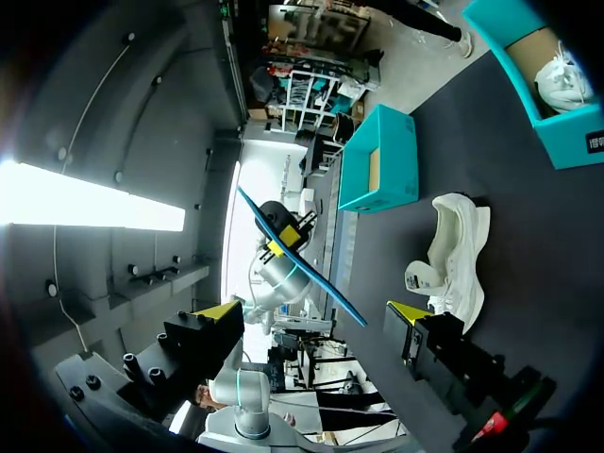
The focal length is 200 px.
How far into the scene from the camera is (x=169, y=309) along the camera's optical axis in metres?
3.16

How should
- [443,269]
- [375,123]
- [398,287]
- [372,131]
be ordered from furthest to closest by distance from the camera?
1. [372,131]
2. [375,123]
3. [398,287]
4. [443,269]

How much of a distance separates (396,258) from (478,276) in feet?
1.07

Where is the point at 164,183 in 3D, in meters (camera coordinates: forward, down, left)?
(2.741, -0.882, 2.703)

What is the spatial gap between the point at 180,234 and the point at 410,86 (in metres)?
4.85

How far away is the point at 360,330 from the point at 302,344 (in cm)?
165.1

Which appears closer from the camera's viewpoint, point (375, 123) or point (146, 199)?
point (375, 123)

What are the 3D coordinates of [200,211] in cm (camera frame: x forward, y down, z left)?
(454.4, -53.9, 297.9)

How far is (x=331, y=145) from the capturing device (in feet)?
12.22

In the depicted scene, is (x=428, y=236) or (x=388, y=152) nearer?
(x=428, y=236)

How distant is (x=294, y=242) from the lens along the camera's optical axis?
0.979 ft

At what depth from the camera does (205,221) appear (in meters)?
4.58

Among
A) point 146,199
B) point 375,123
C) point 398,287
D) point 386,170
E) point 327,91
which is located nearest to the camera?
point 386,170

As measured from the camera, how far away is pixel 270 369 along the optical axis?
7.606 ft

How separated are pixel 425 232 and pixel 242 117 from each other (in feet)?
18.25

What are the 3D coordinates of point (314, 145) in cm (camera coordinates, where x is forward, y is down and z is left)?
(337.5, -157.9, 0.5)

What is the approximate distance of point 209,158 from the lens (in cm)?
450.2

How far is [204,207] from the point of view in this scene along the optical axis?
457.1 centimetres

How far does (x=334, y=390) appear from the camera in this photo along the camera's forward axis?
83.78 inches

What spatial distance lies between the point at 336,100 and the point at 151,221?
3734 mm

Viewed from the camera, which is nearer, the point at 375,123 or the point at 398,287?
the point at 398,287

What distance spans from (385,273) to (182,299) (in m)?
4.92

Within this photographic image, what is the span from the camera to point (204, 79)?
2.40 metres
